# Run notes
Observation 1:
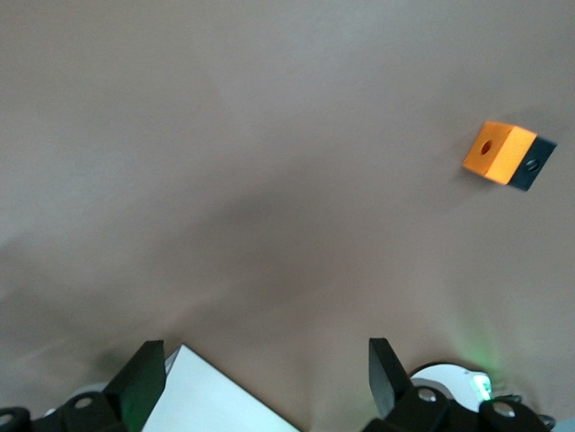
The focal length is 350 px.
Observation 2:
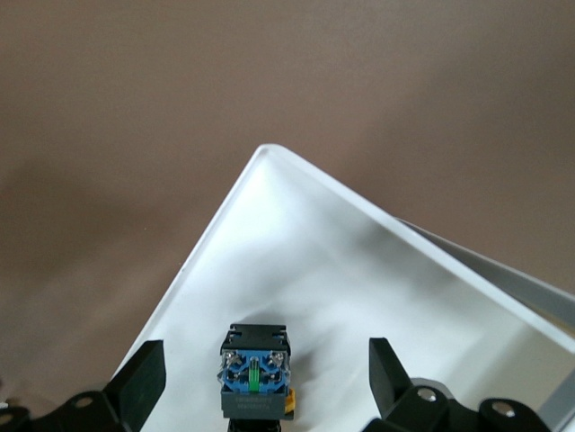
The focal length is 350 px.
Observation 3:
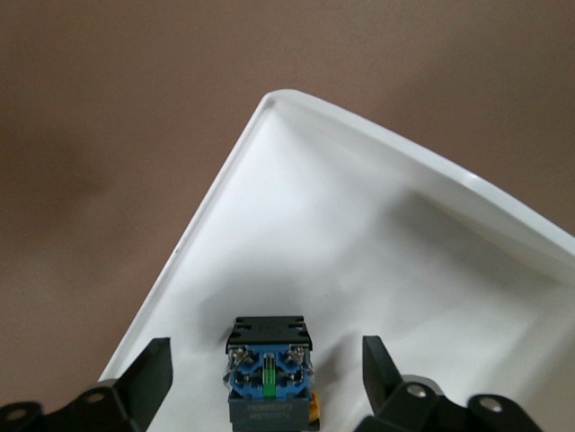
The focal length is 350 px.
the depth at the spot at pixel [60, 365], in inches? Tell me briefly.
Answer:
About 15.0 inches.
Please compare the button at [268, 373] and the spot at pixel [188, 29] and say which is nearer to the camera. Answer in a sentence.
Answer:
The button at [268, 373] is closer to the camera.
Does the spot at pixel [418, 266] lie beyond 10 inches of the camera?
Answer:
no
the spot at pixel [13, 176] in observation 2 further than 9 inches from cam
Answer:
yes
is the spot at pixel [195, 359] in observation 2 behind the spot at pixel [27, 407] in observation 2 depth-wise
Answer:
no
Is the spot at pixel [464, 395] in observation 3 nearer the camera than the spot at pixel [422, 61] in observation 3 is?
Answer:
yes
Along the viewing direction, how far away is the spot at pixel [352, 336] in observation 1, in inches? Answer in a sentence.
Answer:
The camera is 25.3 inches from the spot at pixel [352, 336] in observation 1.
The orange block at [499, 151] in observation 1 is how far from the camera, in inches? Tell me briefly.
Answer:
Roughly 17.9 inches.
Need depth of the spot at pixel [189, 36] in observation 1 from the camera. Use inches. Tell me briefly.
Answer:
18.9 inches, roughly.
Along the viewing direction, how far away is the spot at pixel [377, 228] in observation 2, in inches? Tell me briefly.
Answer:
Looks like 7.5 inches.
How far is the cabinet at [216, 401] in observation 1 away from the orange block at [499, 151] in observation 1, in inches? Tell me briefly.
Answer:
Roughly 23.7 inches.
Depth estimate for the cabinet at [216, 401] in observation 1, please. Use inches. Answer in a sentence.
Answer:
It's about 24.2 inches away.
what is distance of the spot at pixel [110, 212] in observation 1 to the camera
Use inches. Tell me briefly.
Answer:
Close to 22.7 inches.
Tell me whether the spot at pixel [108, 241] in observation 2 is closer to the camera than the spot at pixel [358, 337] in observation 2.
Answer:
no
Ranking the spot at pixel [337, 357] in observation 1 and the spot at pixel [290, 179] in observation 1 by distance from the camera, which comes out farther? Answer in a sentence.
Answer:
My answer is the spot at pixel [337, 357] in observation 1.
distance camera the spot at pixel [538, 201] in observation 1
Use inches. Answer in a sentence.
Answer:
It's 21.4 inches away.
